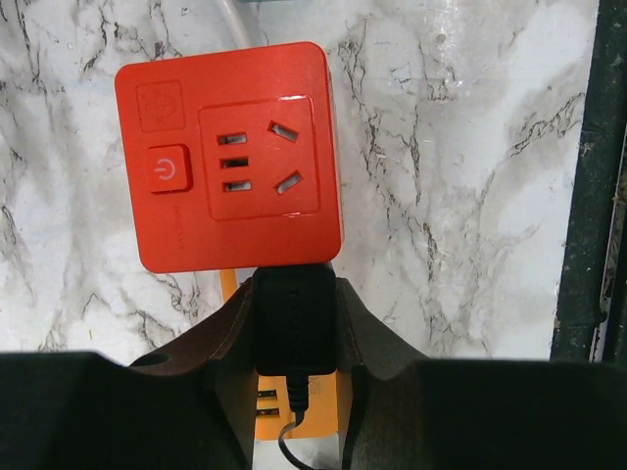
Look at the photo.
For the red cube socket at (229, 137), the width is 5.6 centimeters.
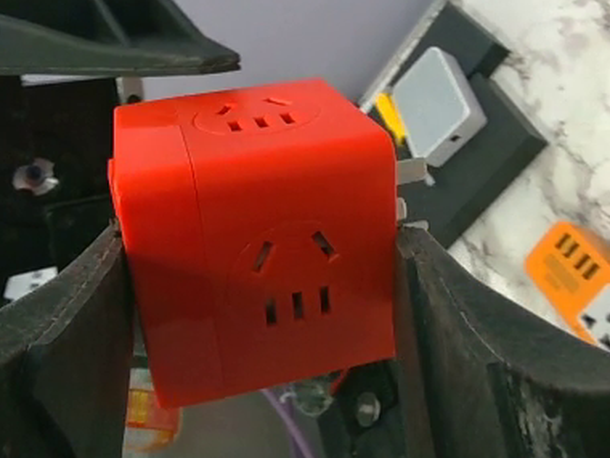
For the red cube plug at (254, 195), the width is 5.5 centimeters.
